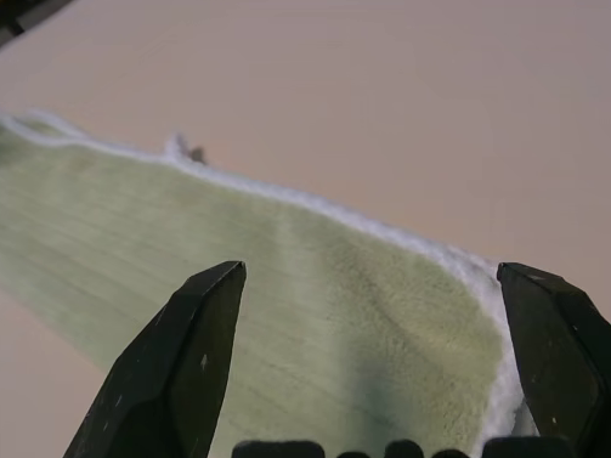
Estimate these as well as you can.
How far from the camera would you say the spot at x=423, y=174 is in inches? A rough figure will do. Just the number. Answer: 10
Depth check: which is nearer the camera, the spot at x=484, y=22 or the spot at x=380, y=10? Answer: spot at x=484, y=22
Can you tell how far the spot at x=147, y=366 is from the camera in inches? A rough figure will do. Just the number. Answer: 3
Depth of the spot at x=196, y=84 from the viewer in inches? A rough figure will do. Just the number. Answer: 15
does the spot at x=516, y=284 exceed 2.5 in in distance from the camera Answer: yep
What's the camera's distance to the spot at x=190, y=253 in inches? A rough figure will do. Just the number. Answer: 10
